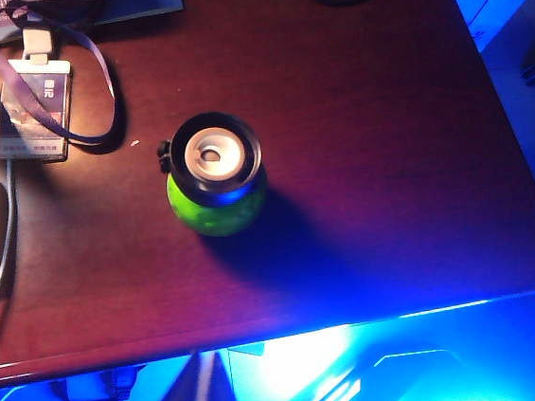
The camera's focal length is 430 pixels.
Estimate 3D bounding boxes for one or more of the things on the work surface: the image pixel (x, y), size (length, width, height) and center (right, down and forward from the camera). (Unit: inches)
1. green bottle: [217, 183], [2.7, 2.7, 4.4], [-1.6, -0.3, 13.1] in

